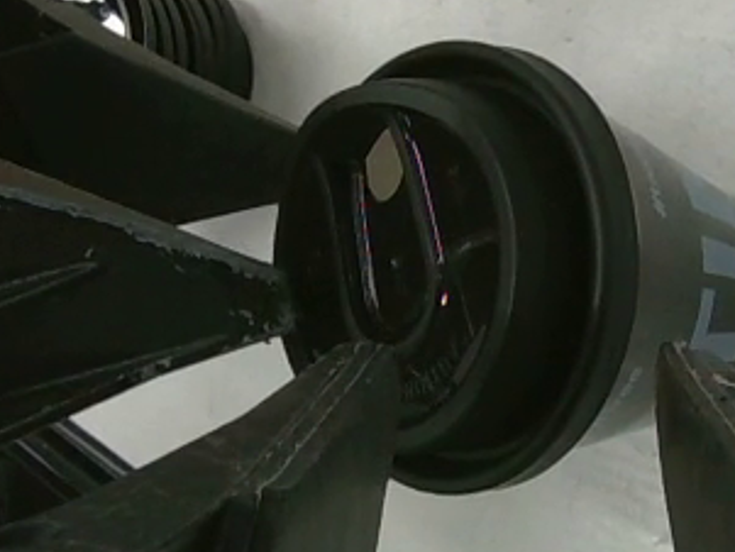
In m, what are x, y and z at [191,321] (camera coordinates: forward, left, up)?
(0.185, 0.032, -0.008)

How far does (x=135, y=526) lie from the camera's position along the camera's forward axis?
0.267 ft

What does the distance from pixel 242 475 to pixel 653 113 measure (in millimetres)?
207

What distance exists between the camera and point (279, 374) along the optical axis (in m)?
0.381

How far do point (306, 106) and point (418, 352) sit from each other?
8.93 inches

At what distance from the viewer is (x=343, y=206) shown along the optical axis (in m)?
0.195

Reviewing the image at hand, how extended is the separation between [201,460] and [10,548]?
1.03 inches

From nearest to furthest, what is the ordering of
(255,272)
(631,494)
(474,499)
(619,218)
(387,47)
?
(619,218)
(255,272)
(631,494)
(474,499)
(387,47)

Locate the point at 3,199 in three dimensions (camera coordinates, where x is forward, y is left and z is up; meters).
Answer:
(0.173, 0.061, 0.013)

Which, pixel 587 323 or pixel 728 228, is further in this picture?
pixel 728 228

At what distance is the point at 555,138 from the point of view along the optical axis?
0.564 feet

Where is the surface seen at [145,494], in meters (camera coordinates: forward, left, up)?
(0.092, 0.019, -0.019)

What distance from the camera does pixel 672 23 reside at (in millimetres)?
265

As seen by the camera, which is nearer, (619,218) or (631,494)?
(619,218)

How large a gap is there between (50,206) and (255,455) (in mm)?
91

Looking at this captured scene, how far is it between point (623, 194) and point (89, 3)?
26.2cm

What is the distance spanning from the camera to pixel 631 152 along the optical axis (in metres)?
0.174

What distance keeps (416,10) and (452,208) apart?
0.193 meters

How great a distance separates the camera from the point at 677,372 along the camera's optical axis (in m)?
0.132

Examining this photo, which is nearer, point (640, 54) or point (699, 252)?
point (699, 252)

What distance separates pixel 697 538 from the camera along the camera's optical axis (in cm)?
11.9

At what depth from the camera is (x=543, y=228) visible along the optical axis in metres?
0.160

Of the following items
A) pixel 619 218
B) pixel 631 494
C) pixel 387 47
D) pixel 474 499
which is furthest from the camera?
pixel 387 47
